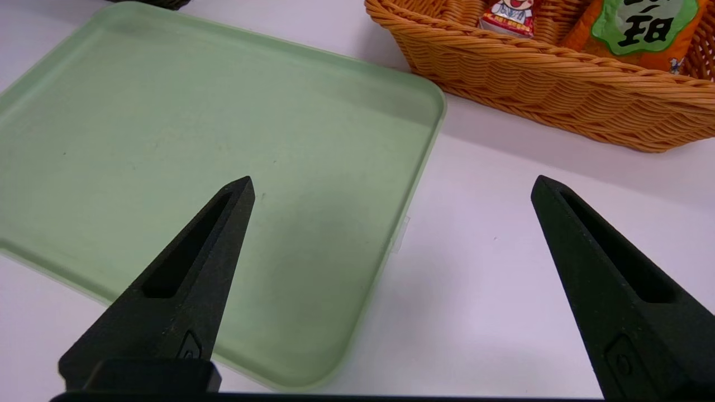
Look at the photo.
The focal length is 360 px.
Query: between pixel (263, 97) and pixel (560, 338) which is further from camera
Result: Pixel (263, 97).
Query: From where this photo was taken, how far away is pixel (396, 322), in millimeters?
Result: 237 millimeters.
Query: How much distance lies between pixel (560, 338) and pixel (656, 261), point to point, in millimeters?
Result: 94 millimeters.
